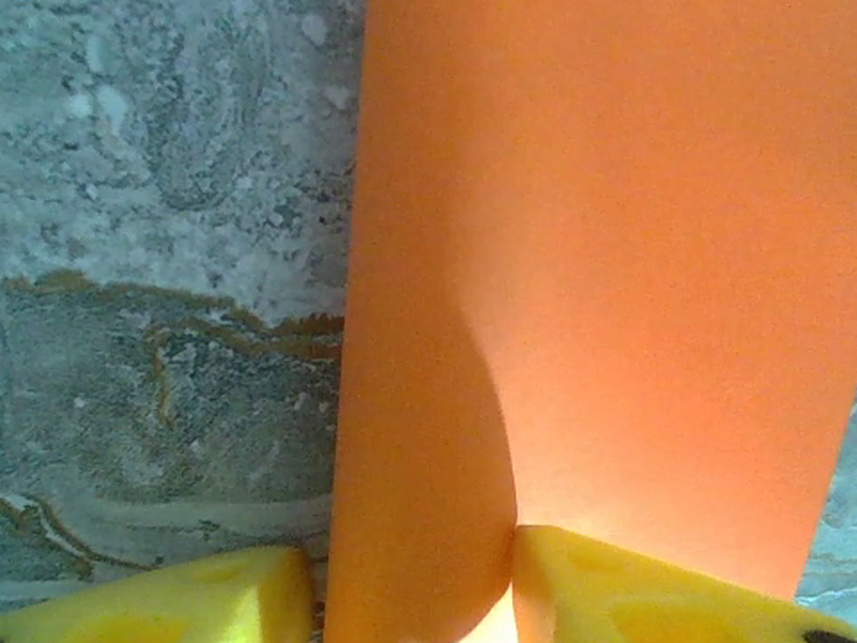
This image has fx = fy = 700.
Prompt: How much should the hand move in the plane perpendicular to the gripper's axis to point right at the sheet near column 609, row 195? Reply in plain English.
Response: That's 25 mm to the right and 48 mm up.

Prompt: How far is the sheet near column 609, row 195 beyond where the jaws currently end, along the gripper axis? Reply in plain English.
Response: 10 mm along the approach axis.

